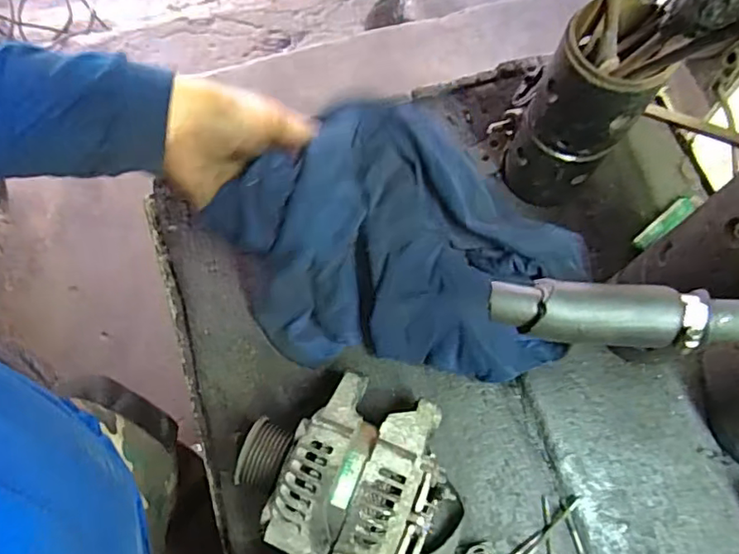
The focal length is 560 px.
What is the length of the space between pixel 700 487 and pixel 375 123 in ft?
1.324

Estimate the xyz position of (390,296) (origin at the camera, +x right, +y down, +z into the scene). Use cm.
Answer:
(1.6, 1.8, 47.0)

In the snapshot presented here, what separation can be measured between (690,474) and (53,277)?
4.727 ft

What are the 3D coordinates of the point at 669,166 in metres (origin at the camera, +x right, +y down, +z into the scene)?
(0.296, -0.106, 0.591)

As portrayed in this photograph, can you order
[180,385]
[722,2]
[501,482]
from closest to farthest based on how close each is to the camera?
1. [722,2]
2. [501,482]
3. [180,385]

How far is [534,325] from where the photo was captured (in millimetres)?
278

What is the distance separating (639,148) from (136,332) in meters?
1.176

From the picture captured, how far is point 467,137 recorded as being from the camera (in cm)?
59.5

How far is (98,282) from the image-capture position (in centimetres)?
140.2

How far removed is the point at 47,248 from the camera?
1.437m

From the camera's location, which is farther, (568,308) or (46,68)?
(46,68)

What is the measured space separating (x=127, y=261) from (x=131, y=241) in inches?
2.08

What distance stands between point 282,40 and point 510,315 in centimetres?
205.8

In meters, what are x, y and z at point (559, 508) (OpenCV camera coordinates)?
(0.158, 0.194, 0.463)

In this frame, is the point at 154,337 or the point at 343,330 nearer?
the point at 343,330

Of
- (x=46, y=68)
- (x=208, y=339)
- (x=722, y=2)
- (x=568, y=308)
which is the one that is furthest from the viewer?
(x=208, y=339)

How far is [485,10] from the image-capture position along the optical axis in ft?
5.954

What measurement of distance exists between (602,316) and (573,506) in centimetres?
25.5

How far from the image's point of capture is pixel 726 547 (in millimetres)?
457

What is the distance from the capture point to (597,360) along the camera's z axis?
0.512 m

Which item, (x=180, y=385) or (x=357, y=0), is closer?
(x=180, y=385)

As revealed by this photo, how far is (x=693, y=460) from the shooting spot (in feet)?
1.577

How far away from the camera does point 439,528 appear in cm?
45.0
